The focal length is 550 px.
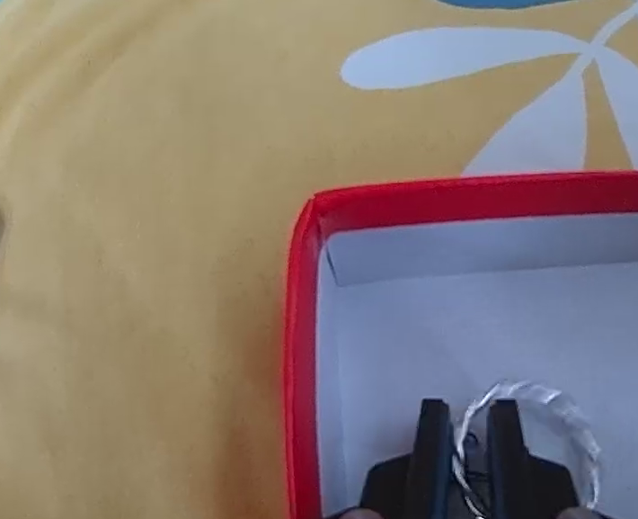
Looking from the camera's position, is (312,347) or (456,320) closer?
(312,347)

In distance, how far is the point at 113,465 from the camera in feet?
0.419

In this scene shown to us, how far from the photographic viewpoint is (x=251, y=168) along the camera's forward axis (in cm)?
16.4

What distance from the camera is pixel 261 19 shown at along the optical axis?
199mm

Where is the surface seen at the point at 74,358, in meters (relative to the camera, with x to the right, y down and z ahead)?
(-0.071, 0.026, 0.145)

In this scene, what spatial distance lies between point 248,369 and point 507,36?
0.466ft

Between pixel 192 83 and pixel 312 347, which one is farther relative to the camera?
pixel 192 83

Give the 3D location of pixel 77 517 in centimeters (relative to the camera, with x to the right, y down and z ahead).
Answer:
(-6.6, 6.3, 12.2)

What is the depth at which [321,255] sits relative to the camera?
122 millimetres

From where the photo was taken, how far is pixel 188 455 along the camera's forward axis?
0.413 ft

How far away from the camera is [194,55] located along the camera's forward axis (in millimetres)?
195

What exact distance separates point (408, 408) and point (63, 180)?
0.451 feet

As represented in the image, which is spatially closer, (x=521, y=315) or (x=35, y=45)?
(x=521, y=315)

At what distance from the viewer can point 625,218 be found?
117 millimetres

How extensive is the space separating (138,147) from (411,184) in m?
0.105

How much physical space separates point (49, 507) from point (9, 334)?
0.179 ft

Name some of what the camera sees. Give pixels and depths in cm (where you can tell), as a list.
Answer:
- twisted silver hoop earring (571, 413)
- red box (566, 192): 11.2 cm

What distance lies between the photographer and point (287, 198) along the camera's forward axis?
0.514 feet
